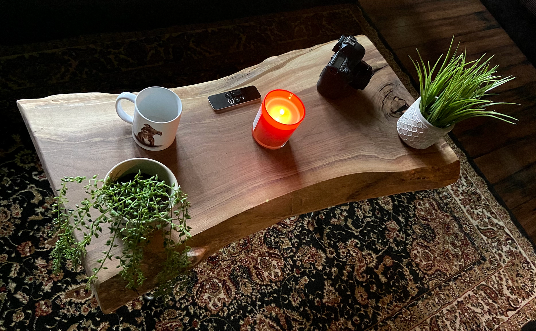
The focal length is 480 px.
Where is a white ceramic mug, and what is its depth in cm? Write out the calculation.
Pixel: (152, 116)
Endpoints: (140, 91), (168, 147)
Span in pixels = √((168 − 140)² + (147 − 91)²) = 63 px
Physical span ≈ 11.6 cm
Depth = focal length × physical span / span in pixels = 480 × 11.6 / 63 = 88.4 cm
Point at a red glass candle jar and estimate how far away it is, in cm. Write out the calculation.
Pixel: (277, 119)
Endpoints: (262, 146), (292, 93)
Span in pixels = √((292 − 262)² + (146 − 93)²) = 61 px
Physical span ≈ 12.3 cm
Depth = focal length × physical span / span in pixels = 480 × 12.3 / 61 = 96.8 cm
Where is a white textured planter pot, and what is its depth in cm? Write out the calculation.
Pixel: (418, 128)
Endpoints: (400, 116), (437, 141)
Span in pixels = √((437 − 400)² + (141 − 116)²) = 45 px
Physical span ≈ 9.7 cm
Depth = focal length × physical span / span in pixels = 480 × 9.7 / 45 = 103.5 cm
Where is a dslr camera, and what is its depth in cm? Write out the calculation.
Pixel: (344, 70)
Endpoints: (331, 98), (358, 42)
Span in pixels = √((358 − 331)² + (98 − 42)²) = 62 px
Physical span ≈ 13.7 cm
Depth = focal length × physical span / span in pixels = 480 × 13.7 / 62 = 106.1 cm
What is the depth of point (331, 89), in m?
1.08
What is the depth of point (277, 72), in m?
1.11
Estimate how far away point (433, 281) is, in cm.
141.5
